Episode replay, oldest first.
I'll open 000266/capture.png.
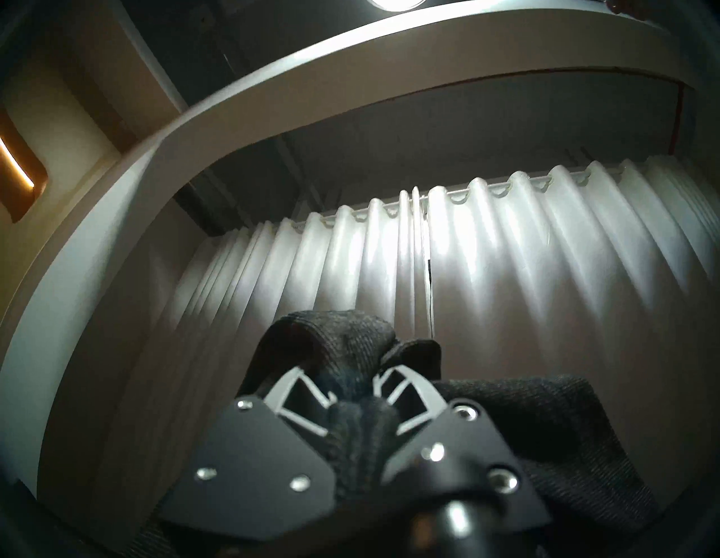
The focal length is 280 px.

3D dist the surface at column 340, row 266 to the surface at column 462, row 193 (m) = 0.85
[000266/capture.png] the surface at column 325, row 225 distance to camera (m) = 1.82
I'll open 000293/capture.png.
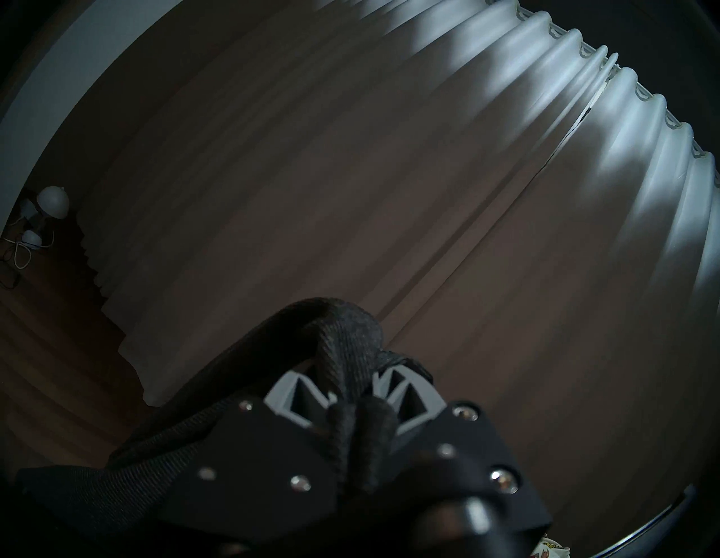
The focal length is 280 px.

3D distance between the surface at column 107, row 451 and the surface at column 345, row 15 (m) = 2.21
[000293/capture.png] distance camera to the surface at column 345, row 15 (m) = 1.29
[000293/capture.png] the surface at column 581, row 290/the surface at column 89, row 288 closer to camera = surface at column 581, row 290
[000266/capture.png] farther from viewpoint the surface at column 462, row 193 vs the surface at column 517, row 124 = surface at column 517, row 124
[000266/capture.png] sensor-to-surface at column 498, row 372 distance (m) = 0.94
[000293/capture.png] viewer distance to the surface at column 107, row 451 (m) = 0.65
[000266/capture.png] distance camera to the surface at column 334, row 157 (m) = 4.14
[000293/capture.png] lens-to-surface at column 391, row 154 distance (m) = 1.07
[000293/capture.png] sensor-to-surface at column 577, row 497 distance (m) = 0.72
